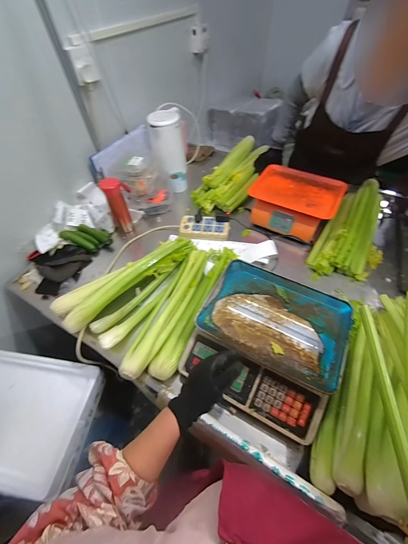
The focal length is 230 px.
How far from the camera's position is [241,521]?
19.6cm

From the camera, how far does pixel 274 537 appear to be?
0.194 meters

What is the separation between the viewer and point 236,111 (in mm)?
1267

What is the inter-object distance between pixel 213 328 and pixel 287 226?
490 millimetres

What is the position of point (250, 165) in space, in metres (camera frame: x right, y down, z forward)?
(0.208, -0.473, 1.044)

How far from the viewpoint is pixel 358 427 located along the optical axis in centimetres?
42.9

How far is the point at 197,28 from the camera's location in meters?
0.990

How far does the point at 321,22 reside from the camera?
4.533ft

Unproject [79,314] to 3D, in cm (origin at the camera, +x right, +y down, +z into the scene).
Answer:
(-33.1, 11.3, 62.2)

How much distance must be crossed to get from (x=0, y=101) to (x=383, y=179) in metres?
1.789

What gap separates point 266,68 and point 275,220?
1.592 metres

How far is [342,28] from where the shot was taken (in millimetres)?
592

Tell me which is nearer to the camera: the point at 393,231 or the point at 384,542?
the point at 384,542

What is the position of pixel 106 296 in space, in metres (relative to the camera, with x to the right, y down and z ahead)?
(-0.275, 0.069, 0.664)

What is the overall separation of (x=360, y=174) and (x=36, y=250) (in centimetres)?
115.9

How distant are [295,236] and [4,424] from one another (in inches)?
42.27

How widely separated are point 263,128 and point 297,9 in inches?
33.46

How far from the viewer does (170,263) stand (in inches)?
29.89

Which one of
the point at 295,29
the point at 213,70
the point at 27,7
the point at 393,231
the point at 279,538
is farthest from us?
the point at 213,70

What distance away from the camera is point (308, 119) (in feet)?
2.753

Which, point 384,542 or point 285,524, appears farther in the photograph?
point 384,542

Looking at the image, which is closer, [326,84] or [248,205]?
[326,84]

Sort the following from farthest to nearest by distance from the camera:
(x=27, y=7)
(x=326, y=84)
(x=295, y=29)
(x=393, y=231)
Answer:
(x=295, y=29), (x=393, y=231), (x=326, y=84), (x=27, y=7)
